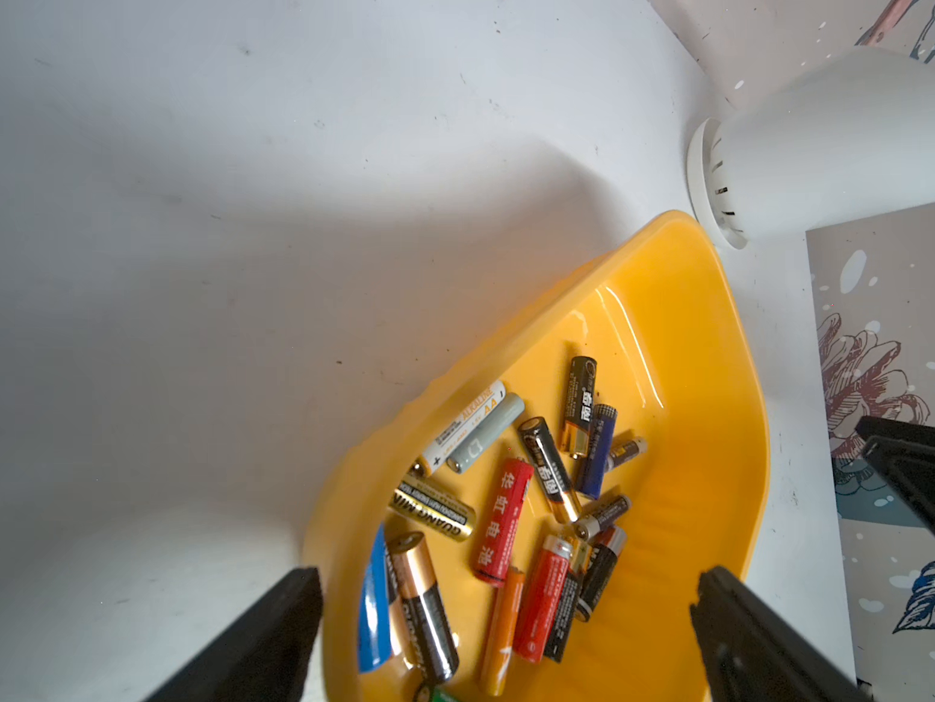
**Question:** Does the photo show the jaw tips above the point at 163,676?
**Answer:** yes

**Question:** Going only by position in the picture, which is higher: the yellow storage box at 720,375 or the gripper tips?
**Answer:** the yellow storage box at 720,375

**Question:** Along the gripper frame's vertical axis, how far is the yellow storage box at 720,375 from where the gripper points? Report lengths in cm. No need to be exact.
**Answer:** down: 3 cm

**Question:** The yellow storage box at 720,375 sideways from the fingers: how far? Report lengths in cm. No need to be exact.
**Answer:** right: 13 cm

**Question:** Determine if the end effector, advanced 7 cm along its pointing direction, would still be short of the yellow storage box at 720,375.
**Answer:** yes

